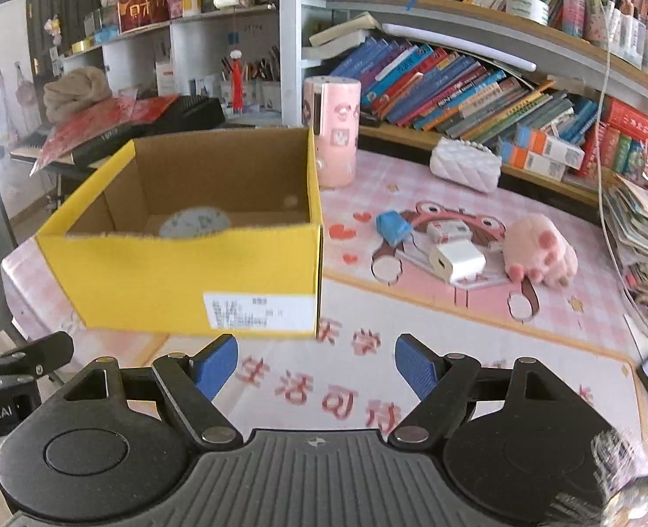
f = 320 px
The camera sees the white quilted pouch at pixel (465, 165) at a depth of 49.0 centimetres.
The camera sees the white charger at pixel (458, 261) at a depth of 32.8 centimetres.
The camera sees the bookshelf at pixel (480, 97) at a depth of 53.9 centimetres.
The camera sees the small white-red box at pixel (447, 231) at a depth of 39.1 centimetres.
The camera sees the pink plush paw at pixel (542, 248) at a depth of 30.4 centimetres.
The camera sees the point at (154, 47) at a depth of 94.9 centimetres.
